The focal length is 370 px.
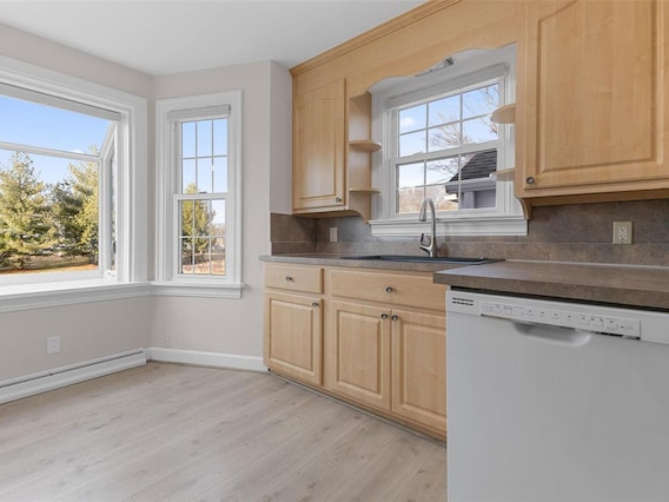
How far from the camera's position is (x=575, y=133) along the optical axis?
66.6 inches

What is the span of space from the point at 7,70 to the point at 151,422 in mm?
2514

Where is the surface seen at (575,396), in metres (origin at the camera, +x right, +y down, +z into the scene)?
(0.66, 0.40, 1.03)

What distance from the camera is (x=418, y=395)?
1924 mm

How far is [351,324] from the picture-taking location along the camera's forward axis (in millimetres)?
2251

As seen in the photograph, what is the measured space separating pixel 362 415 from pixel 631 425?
1517 millimetres

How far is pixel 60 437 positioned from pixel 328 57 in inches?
117

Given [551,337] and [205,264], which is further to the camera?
[205,264]

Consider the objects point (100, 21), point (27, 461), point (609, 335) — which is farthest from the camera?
point (100, 21)

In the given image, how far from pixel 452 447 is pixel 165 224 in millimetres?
2847

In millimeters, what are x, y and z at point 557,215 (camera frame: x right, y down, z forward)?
(1221, -197, 2061)

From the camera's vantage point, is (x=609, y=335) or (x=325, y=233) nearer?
(x=609, y=335)

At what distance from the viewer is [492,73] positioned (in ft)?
7.61

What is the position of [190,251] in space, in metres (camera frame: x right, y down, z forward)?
(-1.28, 0.01, 3.24)

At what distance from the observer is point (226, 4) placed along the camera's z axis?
2.25 meters

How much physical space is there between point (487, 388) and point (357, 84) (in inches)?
87.9

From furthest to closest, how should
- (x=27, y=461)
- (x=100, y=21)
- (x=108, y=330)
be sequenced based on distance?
(x=108, y=330) > (x=100, y=21) > (x=27, y=461)

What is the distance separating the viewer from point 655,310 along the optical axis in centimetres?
93

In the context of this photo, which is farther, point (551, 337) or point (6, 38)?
point (6, 38)

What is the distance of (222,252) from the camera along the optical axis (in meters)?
3.16

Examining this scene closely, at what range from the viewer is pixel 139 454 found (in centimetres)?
179

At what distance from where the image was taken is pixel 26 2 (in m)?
2.20

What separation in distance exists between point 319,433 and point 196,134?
2593mm
